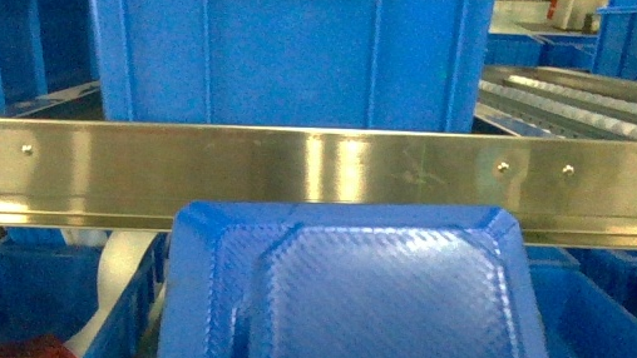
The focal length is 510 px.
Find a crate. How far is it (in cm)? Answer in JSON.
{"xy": [286, 41], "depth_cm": 39.1}
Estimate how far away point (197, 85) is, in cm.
40.5
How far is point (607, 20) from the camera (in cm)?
112.2
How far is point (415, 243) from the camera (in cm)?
6.5
